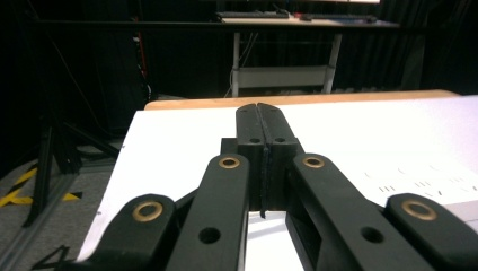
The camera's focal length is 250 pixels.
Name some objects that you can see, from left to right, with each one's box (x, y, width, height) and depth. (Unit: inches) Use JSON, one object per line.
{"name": "white desk", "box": [79, 91, 399, 180], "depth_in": 15.1}
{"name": "black keyboard", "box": [216, 11, 73, 8], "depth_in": 60.9}
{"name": "white desk", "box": [222, 17, 176, 80], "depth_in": 79.9}
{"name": "black keyboard", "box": [298, 14, 79, 9], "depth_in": 59.9}

